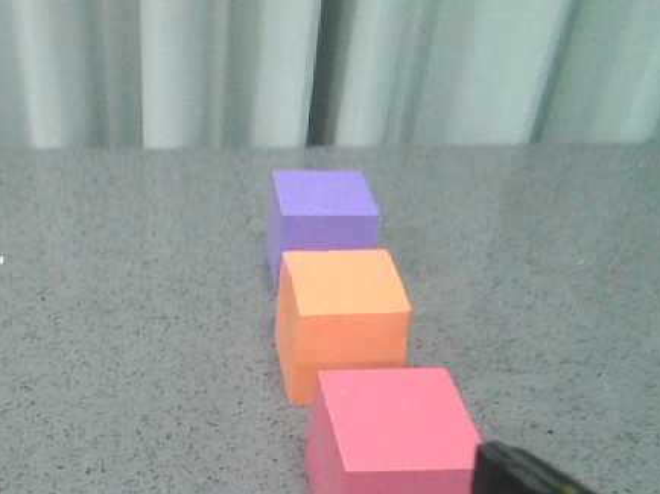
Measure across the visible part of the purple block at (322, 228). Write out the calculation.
Physical size ≈ 7.0 cm
Endpoints: (268, 228), (377, 228)
Apparent size = 377 − 268 = 109 px
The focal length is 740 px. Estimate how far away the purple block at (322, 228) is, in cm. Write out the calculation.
Distance = focal length × physical size / apparent size = 740 × 7.0 / 109 = 47.5 cm
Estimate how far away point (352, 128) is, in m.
0.681
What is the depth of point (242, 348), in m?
0.443
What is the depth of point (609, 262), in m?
0.533
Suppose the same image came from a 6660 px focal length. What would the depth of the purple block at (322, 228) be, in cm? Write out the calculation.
Distance = focal length × physical size / apparent size = 6660 × 7.0 / 109 = 427.7 cm
